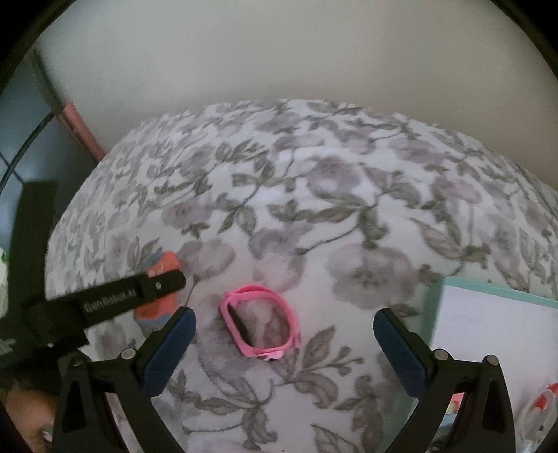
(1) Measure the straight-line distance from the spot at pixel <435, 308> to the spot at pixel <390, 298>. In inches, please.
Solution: 1.6 inches
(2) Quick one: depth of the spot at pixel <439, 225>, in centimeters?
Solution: 17.2 centimeters
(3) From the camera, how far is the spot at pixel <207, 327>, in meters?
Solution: 0.172 meters
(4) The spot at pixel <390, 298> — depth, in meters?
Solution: 0.153 meters
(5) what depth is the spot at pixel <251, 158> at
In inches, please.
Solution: 10.5 inches
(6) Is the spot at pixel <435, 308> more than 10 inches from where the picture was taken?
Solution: No
